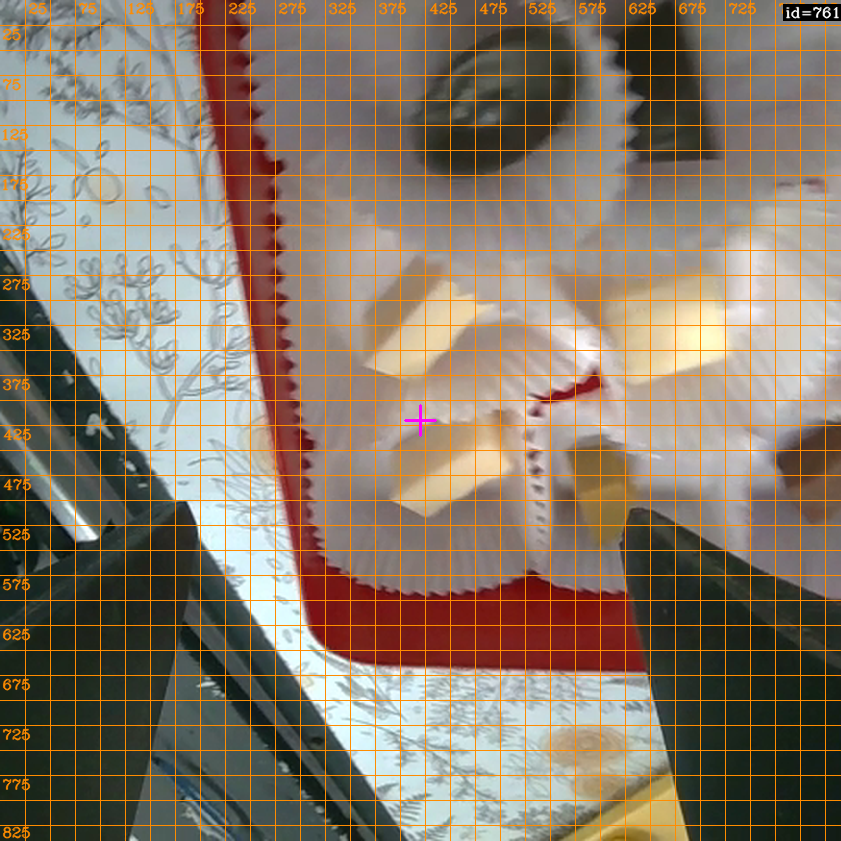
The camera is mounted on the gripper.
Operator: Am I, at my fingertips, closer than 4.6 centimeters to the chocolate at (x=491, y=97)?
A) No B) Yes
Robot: A
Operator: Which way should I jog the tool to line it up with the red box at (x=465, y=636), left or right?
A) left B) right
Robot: B
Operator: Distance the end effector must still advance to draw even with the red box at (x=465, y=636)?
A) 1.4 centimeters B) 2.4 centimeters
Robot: A
